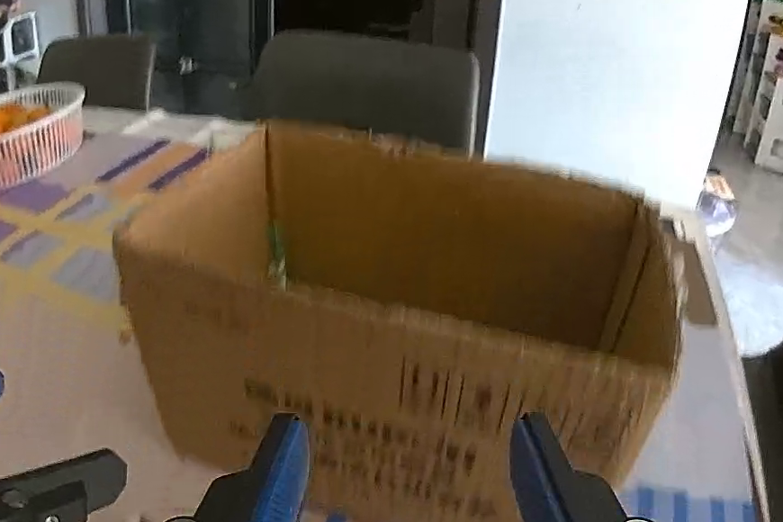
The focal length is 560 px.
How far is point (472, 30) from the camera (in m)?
1.362
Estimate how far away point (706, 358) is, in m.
0.401
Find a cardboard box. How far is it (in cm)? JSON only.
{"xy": [453, 293], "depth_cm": 35.0}
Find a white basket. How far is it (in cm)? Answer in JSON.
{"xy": [7, 159], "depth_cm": 55.7}
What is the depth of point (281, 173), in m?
0.341
